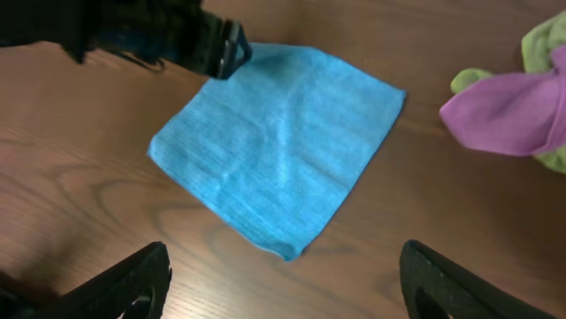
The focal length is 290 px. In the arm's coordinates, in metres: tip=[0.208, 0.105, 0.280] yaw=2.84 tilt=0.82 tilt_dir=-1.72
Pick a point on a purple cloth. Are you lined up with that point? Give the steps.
Purple cloth: at (504, 118)
Spot straight below the gripper: (318, 270)
Gap right in the picture ≈ 0.236 m
Gap up in the picture ≈ 0.173 m
Picture right, in the arm's axes = (cos(yaw), sin(yaw)) = (cos(2.84), sin(2.84)) = (-0.955, 0.297)
Picture up, in the arm's axes = (-sin(yaw), cos(yaw)) = (-0.297, -0.955)
Move = gap right · picture right + gap up · picture up = 0.236 · (-0.955, 0.297) + 0.173 · (-0.297, -0.955) = (-0.277, -0.095) m
Goal = tip + move = (0.208, 0.105) + (-0.277, -0.095) = (-0.069, 0.010) m
Length of the move = √((-0.277)² + (-0.095)²) = 0.293 m
Lined up (within 0.02 m)? 0.293 ≥ 0.02, so no
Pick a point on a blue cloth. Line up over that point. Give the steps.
Blue cloth: at (266, 147)
Spot straight below the gripper: (318, 270)
Gap right in the picture ≈ -0.069 m
Gap up in the picture ≈ 0.170 m
Picture right, in the arm's axes = (cos(yaw), sin(yaw)) = (cos(2.84), sin(2.84)) = (-0.955, 0.297)
Picture up, in the arm's axes = (-sin(yaw), cos(yaw)) = (-0.297, -0.955)
Move = gap right · picture right + gap up · picture up = -0.069 · (-0.955, 0.297) + 0.170 · (-0.297, -0.955) = (0.015, -0.183) m
Goal = tip + move = (0.208, 0.105) + (0.015, -0.183) = (0.223, -0.078) m
Length of the move = √(0.015² + (-0.183)²) = 0.184 m
Lined up before moving (within 0.02 m)? 0.184 ≥ 0.02, so no
